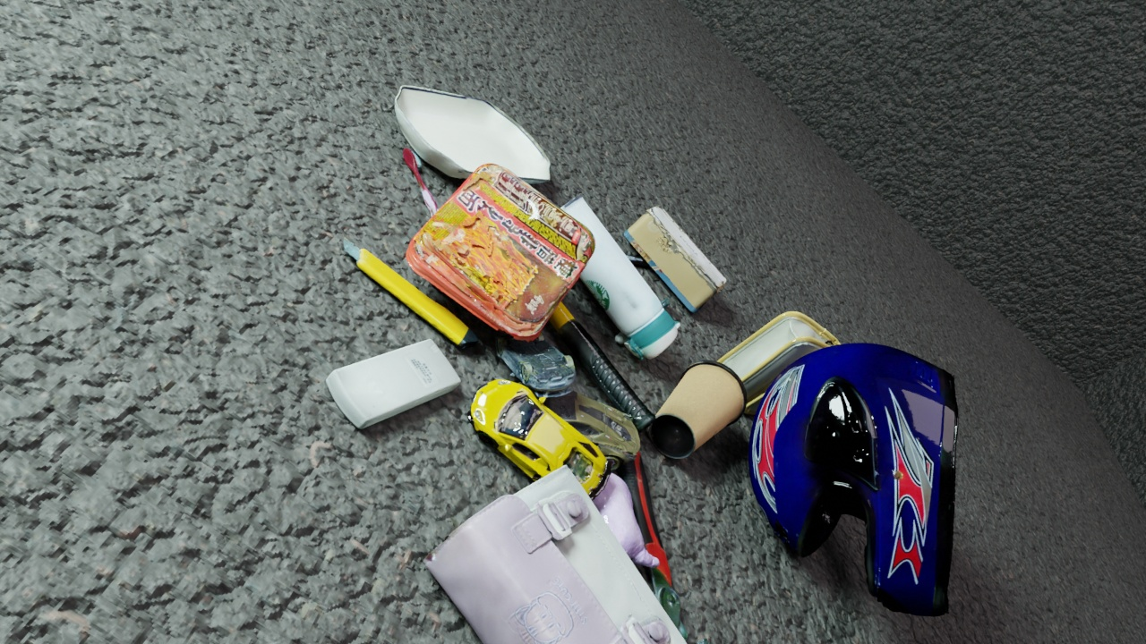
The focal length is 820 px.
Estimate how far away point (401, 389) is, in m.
0.744
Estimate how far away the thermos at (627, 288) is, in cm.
105.1
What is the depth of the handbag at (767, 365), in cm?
116.2
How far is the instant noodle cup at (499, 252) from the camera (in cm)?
89.8
